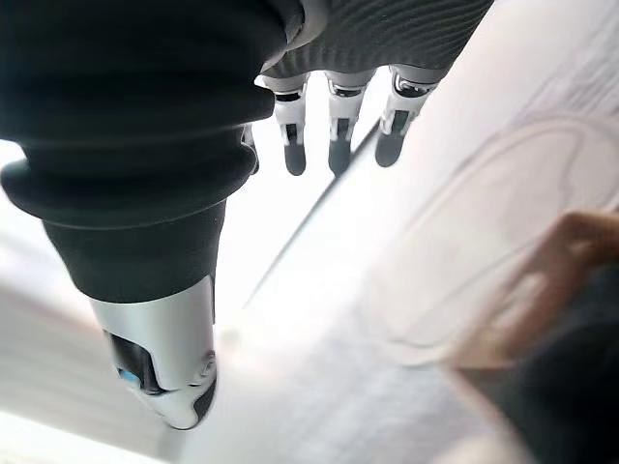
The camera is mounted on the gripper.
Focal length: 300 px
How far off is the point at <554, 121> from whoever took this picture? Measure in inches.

30.0 inches

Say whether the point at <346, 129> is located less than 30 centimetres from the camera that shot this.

Yes

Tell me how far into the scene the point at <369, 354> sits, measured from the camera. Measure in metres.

0.943 metres

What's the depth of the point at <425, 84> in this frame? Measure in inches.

4.4 inches

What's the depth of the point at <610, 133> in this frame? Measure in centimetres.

61.9 centimetres

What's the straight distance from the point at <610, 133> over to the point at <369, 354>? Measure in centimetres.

77.7 centimetres

